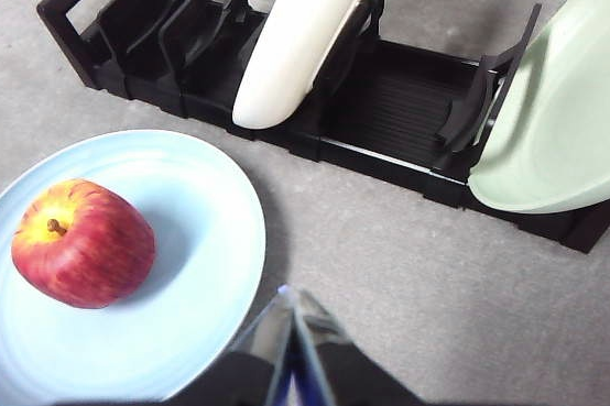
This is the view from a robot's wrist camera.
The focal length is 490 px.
Please work out how wide the apple near (84,243) is. In cm, please.
Answer: Around 7.5 centimetres
